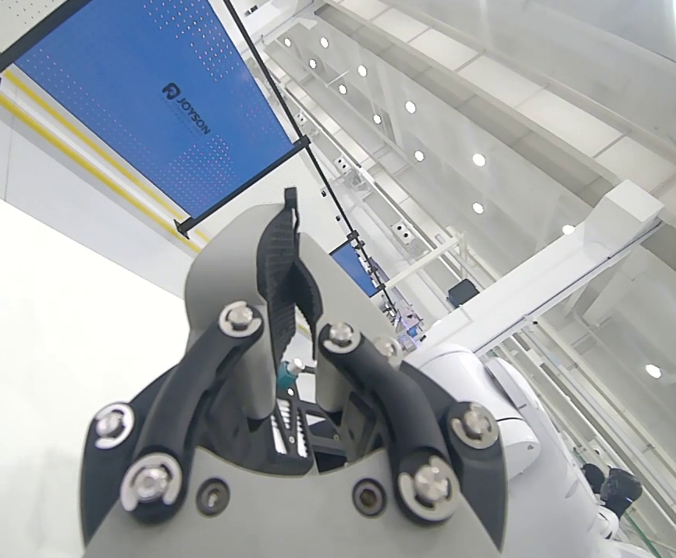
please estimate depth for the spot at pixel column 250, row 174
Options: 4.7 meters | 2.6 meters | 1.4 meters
2.6 meters

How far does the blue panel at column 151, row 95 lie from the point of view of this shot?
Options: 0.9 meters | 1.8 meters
1.8 meters

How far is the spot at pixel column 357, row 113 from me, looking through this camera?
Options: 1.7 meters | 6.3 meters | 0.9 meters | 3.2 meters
6.3 meters

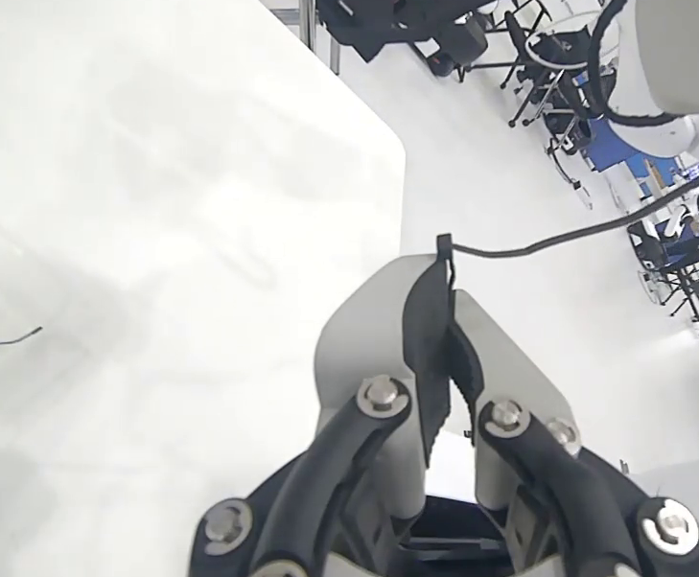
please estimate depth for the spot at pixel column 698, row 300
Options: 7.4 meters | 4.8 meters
4.8 meters

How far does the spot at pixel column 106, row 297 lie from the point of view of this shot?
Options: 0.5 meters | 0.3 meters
0.3 meters

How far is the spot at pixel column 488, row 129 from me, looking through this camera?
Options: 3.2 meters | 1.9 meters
3.2 meters

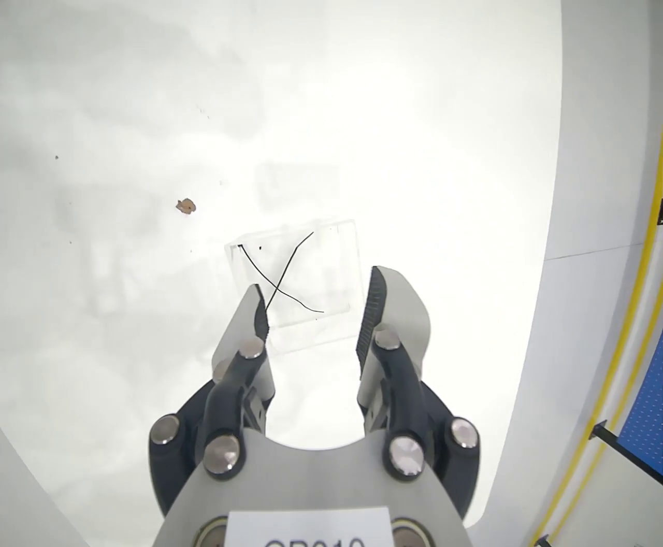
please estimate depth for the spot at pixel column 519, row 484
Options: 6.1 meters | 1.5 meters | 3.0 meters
1.5 meters

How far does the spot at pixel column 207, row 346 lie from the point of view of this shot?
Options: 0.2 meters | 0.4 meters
0.2 meters

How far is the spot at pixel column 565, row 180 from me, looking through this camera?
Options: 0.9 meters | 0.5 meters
0.9 meters

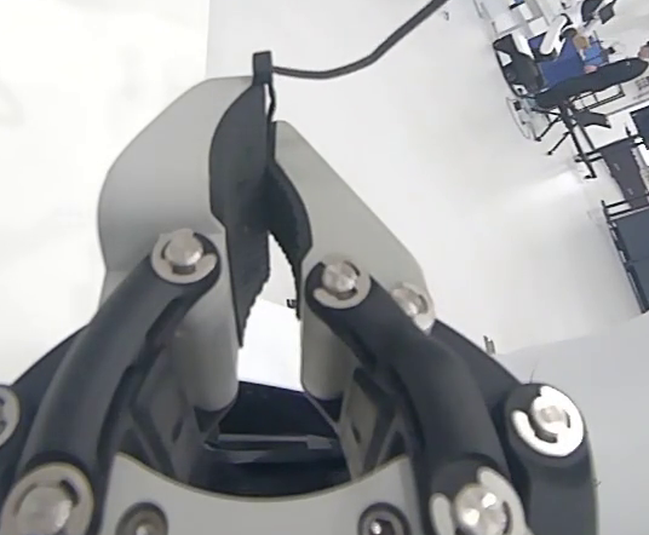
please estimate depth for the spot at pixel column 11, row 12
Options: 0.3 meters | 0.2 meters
0.3 meters

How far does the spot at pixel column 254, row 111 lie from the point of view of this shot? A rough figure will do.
0.1 meters

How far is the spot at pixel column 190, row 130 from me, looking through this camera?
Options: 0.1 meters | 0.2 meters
0.1 meters

